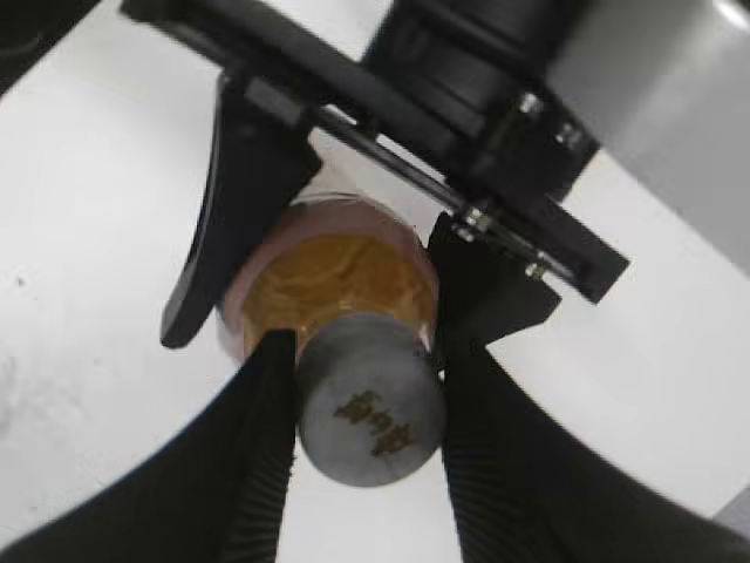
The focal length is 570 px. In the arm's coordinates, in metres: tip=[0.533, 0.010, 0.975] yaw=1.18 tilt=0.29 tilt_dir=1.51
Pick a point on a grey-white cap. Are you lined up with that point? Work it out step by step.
Grey-white cap: at (373, 409)
Spot straight below the gripper: (372, 380)
Error right in the picture ≈ -0.005 m
Error up in the picture ≈ 0.004 m
Picture right, in the arm's axes = (cos(yaw), sin(yaw)) = (cos(1.18), sin(1.18)) = (0.381, 0.925)
Picture up, in the arm's axes = (-sin(yaw), cos(yaw)) = (-0.925, 0.381)
Move = error right × picture right + error up × picture up = -0.005 × (0.381, 0.925) + 0.004 × (-0.925, 0.381) = (-0.006, -0.003) m
Target = tip + move = (0.533, 0.010) + (-0.006, -0.003) = (0.527, 0.007) m
Length of the move = √((-0.006)² + (-0.003)²) = 0.007 m
Lined up (within 0.02 m)? 0.007 < 0.02, so yes
